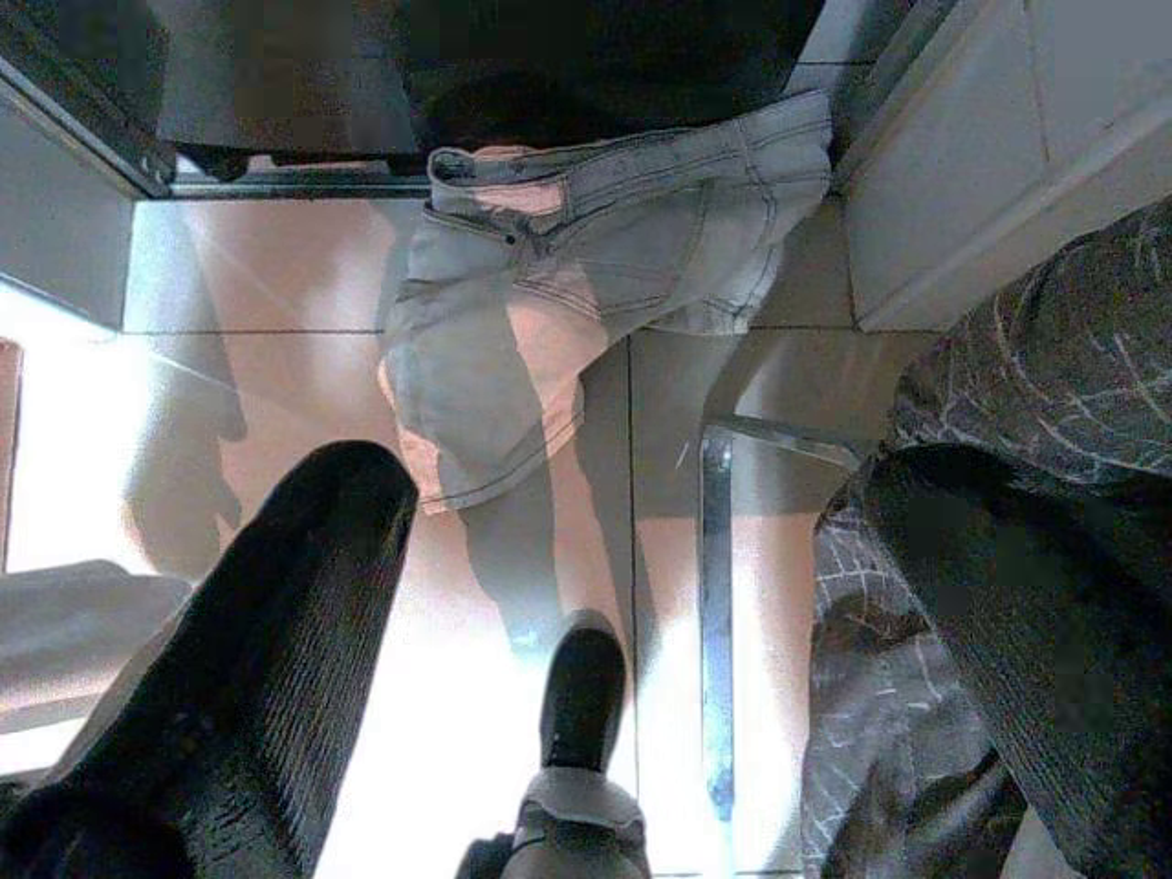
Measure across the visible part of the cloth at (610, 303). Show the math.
Actual span ≈ 33.0 cm
Edges: (386, 338), (773, 278)
Apparent span = √((773 - 386)² + (338 - 278)²) = 392 px
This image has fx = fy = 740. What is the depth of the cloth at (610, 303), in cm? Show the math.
Depth = focal length · actual span / apparent span = 740 · 33.0 / 392 = 62.3 cm
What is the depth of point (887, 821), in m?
0.256
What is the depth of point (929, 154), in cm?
51.6
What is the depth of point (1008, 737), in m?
0.078
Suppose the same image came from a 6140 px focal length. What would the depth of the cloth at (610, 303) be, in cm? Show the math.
Depth = focal length · actual span / apparent span = 6140 · 33.0 / 392 = 516.9 cm
